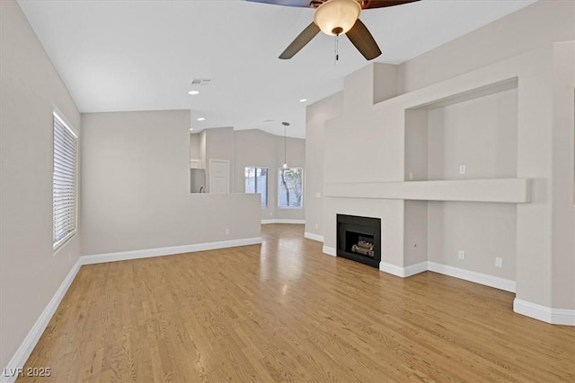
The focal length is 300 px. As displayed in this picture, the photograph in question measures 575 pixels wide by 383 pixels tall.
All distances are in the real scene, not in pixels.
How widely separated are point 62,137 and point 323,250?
466 centimetres

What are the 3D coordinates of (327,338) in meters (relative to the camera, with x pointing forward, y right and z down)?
(2.63, 0.35, 1.29)

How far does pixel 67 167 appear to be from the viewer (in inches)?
172

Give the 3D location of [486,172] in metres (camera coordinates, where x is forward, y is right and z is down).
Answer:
(3.99, 2.63, -0.25)

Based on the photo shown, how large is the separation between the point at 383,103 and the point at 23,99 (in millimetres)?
4323

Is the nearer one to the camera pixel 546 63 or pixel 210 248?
pixel 546 63

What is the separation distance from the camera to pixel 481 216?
4.09 meters

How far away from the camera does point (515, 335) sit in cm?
269

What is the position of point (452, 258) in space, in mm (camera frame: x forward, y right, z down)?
(4480, 2447, 1000)

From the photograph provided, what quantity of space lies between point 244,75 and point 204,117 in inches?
120

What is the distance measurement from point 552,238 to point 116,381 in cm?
398

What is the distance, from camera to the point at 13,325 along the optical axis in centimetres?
212

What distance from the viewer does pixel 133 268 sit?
16.4 feet

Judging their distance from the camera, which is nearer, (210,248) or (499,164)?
(499,164)

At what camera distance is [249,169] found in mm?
11164

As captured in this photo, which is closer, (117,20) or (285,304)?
(117,20)

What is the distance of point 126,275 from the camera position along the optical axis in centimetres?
458

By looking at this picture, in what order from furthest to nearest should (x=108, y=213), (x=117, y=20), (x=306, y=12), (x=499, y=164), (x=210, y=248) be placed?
(x=210, y=248) > (x=108, y=213) > (x=499, y=164) > (x=306, y=12) > (x=117, y=20)

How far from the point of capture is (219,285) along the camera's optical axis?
13.4 feet

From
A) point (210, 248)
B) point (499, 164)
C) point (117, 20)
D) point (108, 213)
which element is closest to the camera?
point (117, 20)

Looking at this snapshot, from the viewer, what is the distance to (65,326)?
2906 millimetres

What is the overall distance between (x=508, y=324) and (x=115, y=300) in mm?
4234

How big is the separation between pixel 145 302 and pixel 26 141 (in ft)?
6.71
